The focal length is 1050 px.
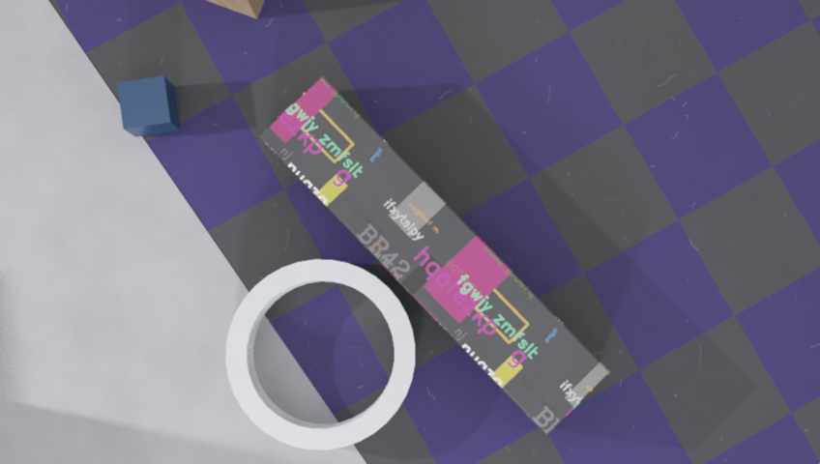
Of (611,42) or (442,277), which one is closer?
(442,277)

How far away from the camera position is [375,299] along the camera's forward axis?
54.0cm

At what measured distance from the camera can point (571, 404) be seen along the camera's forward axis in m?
0.522

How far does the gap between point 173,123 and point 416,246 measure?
0.146 m

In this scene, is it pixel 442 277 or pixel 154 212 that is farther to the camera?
pixel 154 212

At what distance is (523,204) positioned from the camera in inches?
22.37

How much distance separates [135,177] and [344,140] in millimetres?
122

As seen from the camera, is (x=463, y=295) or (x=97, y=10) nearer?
(x=463, y=295)

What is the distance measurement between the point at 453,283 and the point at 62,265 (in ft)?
0.696

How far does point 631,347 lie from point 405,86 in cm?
18.6

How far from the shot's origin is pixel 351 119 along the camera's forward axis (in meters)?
0.533

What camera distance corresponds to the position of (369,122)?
572 millimetres

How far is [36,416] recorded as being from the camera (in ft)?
1.833

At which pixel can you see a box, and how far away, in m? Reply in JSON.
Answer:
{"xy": [434, 255], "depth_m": 0.528}

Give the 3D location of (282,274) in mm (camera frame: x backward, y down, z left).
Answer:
(-541, 22, 65)

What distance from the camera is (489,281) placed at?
0.527 m

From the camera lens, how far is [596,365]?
52.4cm

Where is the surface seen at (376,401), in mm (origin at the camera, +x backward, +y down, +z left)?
(-545, 88, 17)
